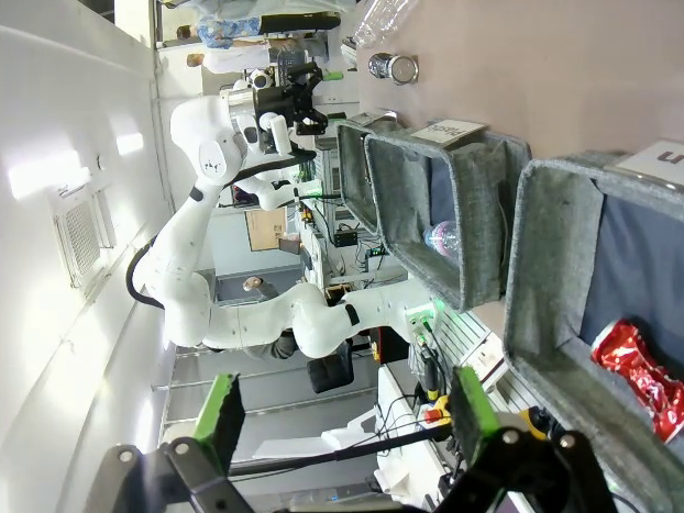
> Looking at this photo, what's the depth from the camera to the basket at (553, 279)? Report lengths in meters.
0.383
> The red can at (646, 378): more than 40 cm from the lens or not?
no
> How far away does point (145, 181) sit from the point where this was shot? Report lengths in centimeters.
414.7
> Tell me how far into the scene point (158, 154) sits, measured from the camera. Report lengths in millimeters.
4712
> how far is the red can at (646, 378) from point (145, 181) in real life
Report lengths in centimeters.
473.7
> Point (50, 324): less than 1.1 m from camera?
no
